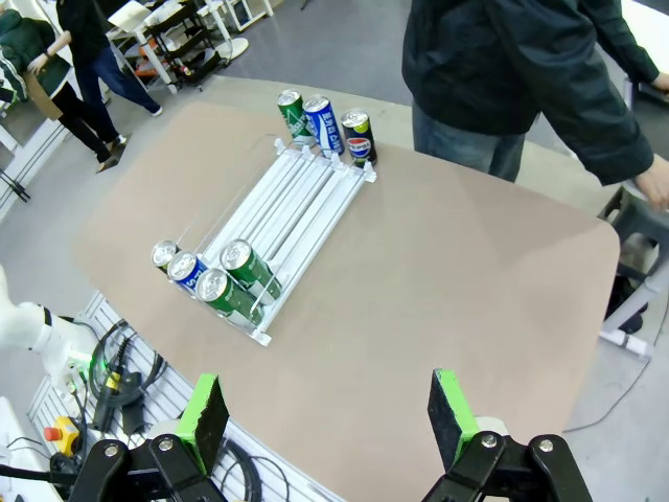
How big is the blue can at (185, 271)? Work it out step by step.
True size ≈ 4.9 cm
Opposite edges: (178, 283), (195, 255)
Size in pixels = √((195 − 178)² + (283 − 255)²) = 33 px
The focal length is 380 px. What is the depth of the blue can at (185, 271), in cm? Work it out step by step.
Distance = focal length × true size ÷ size in pixels = 380 × 4.9 ÷ 33 = 56.4 cm
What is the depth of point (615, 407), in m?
1.118
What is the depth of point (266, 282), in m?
0.581
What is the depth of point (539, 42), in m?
0.370
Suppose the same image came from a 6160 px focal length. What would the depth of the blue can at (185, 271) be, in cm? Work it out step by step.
Distance = focal length × true size ÷ size in pixels = 6160 × 4.9 ÷ 33 = 914.7 cm
